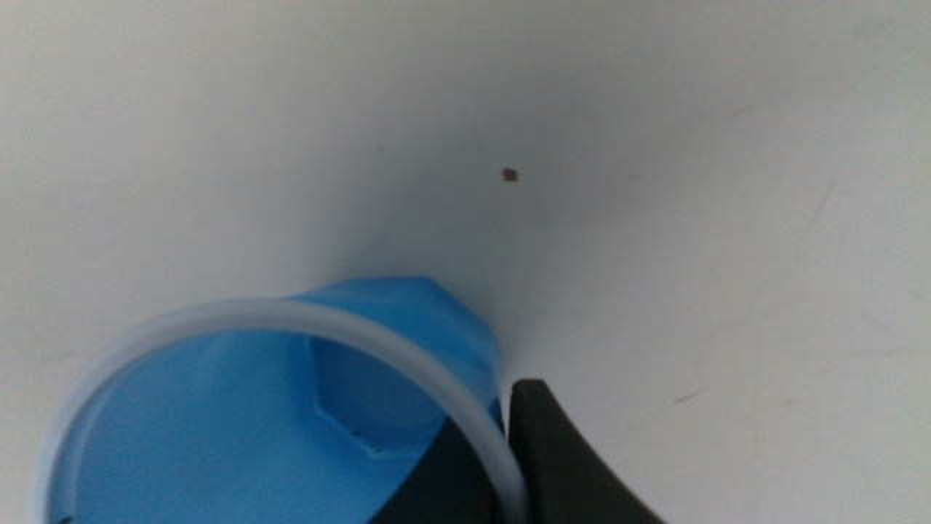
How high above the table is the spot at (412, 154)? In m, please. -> 0.000
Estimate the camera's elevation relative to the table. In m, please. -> 0.151
